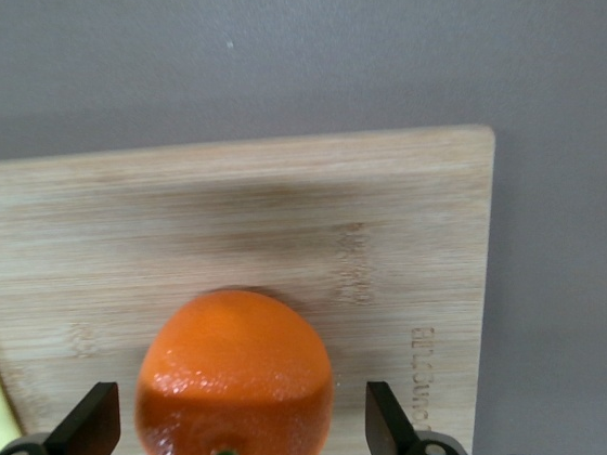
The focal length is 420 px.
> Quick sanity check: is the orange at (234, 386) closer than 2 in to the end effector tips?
yes
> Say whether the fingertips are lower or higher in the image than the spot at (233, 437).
higher
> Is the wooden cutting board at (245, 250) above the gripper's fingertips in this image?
yes
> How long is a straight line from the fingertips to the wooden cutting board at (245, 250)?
56 mm
